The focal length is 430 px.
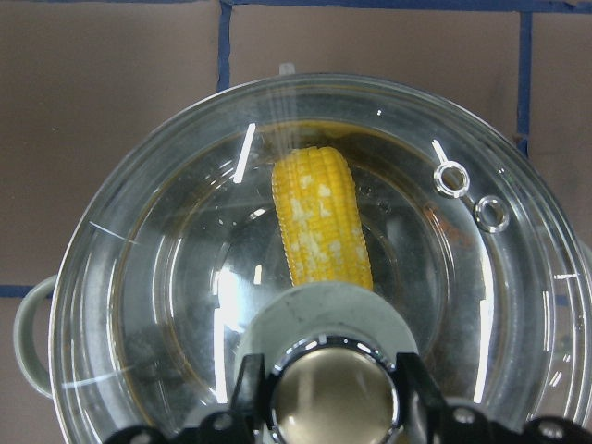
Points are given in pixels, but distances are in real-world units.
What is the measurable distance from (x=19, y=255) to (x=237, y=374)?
27.9 cm

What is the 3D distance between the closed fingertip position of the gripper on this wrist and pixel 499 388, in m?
0.117

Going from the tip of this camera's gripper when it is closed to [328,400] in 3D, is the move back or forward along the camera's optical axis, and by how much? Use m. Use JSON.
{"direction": "back", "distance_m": 0.026}

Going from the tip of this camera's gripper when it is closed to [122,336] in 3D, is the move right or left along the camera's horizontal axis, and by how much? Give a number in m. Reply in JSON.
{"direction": "left", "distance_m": 0.103}

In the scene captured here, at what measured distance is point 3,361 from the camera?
13.48 inches

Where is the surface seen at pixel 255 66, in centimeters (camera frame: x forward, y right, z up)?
(34.1, -3.3, 12.4)

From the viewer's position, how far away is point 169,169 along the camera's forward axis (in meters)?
0.223

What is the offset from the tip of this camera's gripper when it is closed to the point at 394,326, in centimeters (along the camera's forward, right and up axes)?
(0.0, 2.4, 1.9)

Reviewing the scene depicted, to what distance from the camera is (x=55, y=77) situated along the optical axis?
340 mm

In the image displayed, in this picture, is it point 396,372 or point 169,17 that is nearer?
point 396,372

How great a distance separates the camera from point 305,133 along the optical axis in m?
0.239

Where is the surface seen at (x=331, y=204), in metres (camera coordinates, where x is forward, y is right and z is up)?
(0.247, 0.019, 0.010)

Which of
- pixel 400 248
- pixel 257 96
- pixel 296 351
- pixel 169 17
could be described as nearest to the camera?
pixel 296 351

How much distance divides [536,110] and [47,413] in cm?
46.0

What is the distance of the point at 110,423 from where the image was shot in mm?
207

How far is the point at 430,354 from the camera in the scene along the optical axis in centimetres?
27.7

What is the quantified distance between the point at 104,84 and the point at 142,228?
0.566ft

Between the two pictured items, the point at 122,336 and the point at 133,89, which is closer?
the point at 122,336

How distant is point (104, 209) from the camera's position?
20.8 cm

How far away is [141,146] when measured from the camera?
20.7 centimetres

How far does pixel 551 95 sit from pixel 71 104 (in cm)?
38.2

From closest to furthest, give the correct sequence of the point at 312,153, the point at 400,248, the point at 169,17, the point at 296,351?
1. the point at 296,351
2. the point at 312,153
3. the point at 400,248
4. the point at 169,17

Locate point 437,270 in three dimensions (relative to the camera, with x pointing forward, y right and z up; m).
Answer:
(0.274, 0.089, -0.031)

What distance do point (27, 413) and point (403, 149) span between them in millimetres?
354

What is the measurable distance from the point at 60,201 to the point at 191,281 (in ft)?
0.482

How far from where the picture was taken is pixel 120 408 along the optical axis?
21.3 cm

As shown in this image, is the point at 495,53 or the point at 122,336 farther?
the point at 495,53
